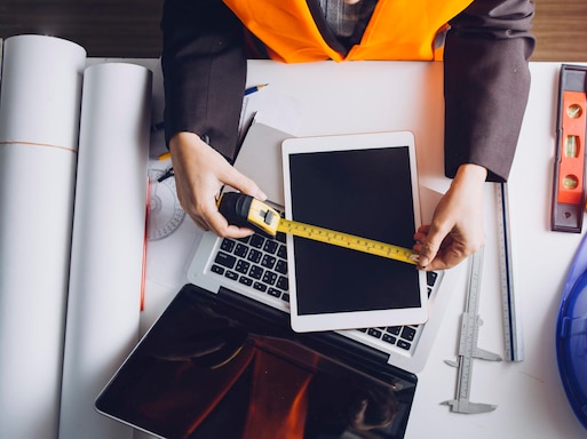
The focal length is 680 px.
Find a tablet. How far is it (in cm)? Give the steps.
Pixel: (355, 209)
Endpoints: (348, 136), (357, 326)
Apparent size = sqrt((357 - 348)^2 + (326 - 136)^2) = 190 px
True size ≈ 24.2 cm
Distance = focal length * true size / apparent size = 680 * 24.2 / 190 = 86.6 cm
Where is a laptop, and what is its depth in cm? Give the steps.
Pixel: (277, 255)
Endpoints: (236, 166), (426, 358)
Apparent size = sqrt((426 - 236)^2 + (358 - 166)^2) = 270 px
True size ≈ 34.8 cm
Distance = focal length * true size / apparent size = 680 * 34.8 / 270 = 87.6 cm
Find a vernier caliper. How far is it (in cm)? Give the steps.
Pixel: (470, 344)
Endpoints: (466, 413), (483, 246)
Apparent size = sqrt((483 - 466)^2 + (413 - 246)^2) = 168 px
True size ≈ 21.7 cm
Distance = focal length * true size / apparent size = 680 * 21.7 / 168 = 87.8 cm
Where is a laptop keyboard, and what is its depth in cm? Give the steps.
Pixel: (272, 279)
Endpoints: (220, 249), (417, 332)
Apparent size = sqrt((417 - 220)^2 + (332 - 249)^2) = 214 px
True size ≈ 27.4 cm
Distance = focal length * true size / apparent size = 680 * 27.4 / 214 = 87.1 cm
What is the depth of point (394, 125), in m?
0.902
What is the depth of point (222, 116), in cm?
87.8
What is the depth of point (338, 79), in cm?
91.6
